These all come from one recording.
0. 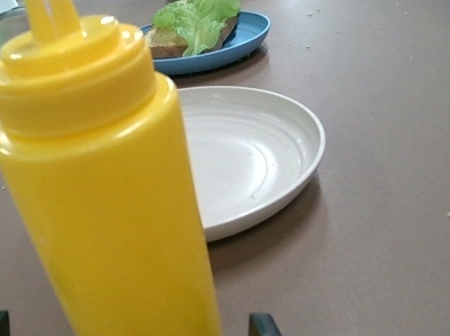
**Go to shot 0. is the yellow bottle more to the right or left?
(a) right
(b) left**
b

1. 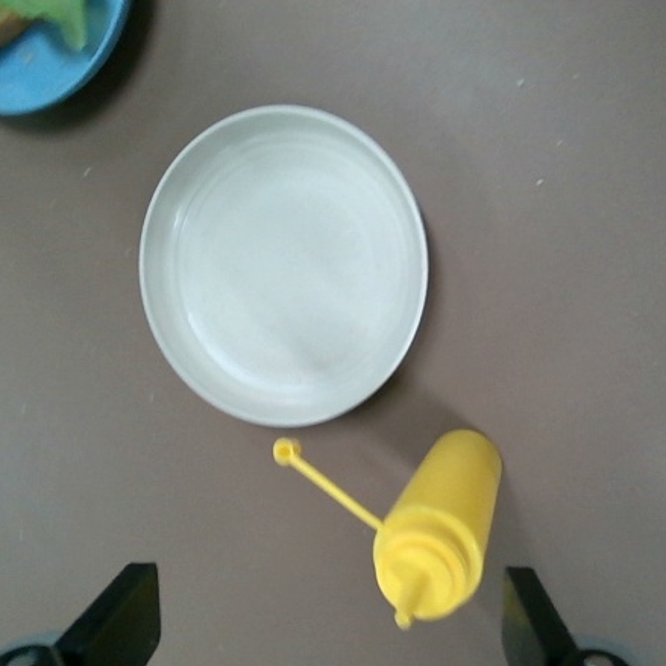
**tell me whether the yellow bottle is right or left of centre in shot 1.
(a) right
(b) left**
a

